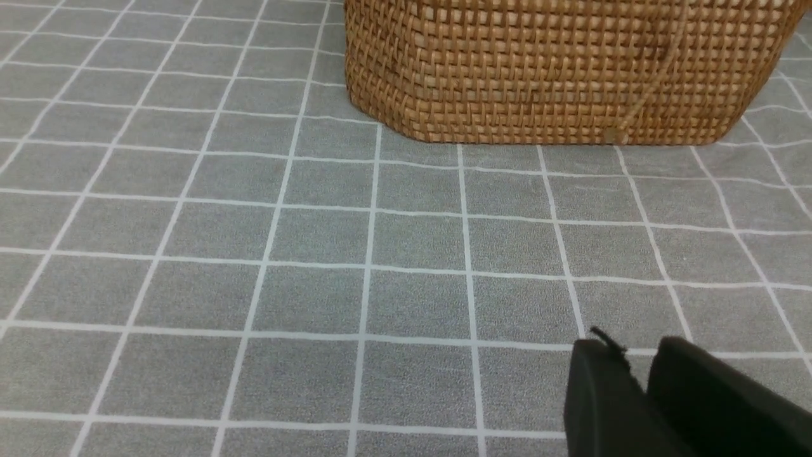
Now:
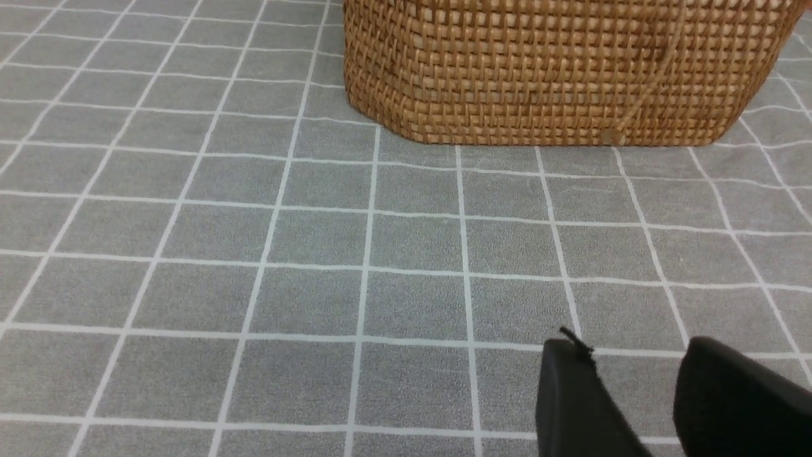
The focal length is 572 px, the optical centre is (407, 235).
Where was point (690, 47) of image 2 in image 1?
[692, 46]
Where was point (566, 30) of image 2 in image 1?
[568, 29]
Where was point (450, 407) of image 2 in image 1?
[453, 405]
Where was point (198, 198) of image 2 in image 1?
[199, 197]
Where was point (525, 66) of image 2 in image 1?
[527, 65]
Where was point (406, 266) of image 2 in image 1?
[409, 264]
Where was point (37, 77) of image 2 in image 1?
[38, 75]
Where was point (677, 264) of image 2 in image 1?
[680, 263]
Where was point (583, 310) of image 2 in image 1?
[586, 309]
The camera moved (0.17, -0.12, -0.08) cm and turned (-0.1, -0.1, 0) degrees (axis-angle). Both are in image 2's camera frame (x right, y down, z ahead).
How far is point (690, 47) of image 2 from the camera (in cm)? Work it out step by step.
Match in image 1: (692, 46)
Lens distortion: small
Without the rotation = (692, 46) rotated by (0.1, 0.1, 0) degrees = (693, 45)
Shift in x = 693 − 690 = 3 px, too small to triangulate
Depth by eye ≈ 31.0 cm
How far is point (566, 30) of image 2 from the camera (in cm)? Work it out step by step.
Match in image 1: (568, 29)
Lens distortion: small
Without the rotation = (568, 29) rotated by (0.1, 0.1, 0) degrees = (569, 28)
Shift in x = 569 − 566 = 3 px, too small to triangulate
Depth by eye ≈ 30.1 cm
